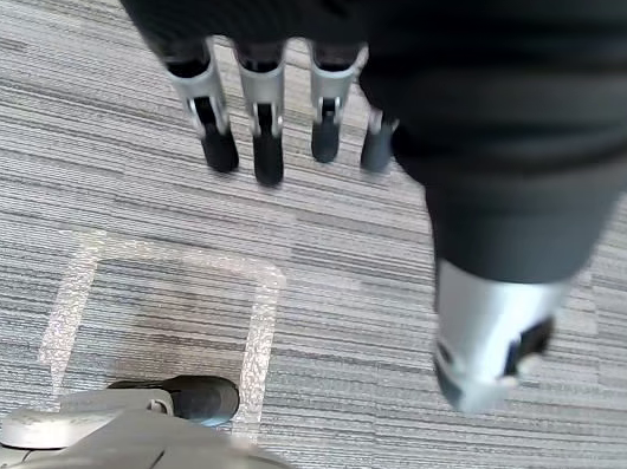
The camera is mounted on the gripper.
* **farther item, the surface at (276,222) vs the surface at (163,340):** The surface at (276,222)
* **d(the surface at (548,467), the pale taped square at pixel (160,292)):** 724 millimeters
* **estimated 3D distance, the surface at (573,363) to the surface at (163,340):** 748 millimeters
* **further back: the surface at (573,363) or the surface at (236,203):** The surface at (573,363)
* **distance camera to the pale taped square at pixel (160,292):** 541 millimeters
* **farther of the surface at (489,264) and the surface at (17,207):** The surface at (17,207)
* **the surface at (276,222)–the surface at (236,203) distance:** 75 millimeters
* **estimated 3D distance, the surface at (489,264) to the surface at (17,207):** 646 millimeters
